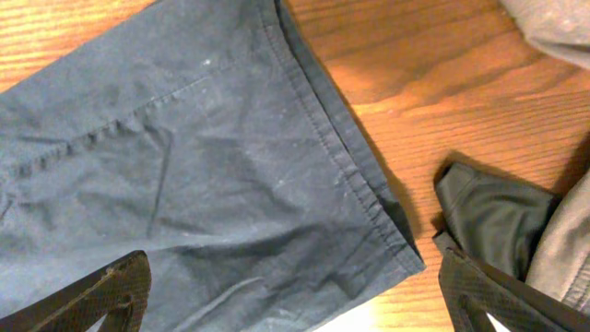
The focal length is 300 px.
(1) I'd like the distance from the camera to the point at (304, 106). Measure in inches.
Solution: about 8.5 in
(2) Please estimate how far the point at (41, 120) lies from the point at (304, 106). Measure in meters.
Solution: about 0.206 m
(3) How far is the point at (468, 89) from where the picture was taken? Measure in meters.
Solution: about 0.207 m
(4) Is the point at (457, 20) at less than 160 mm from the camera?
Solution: nope
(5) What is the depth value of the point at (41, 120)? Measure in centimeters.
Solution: about 23.2 cm
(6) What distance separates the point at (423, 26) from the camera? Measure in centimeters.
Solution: about 20.5 cm
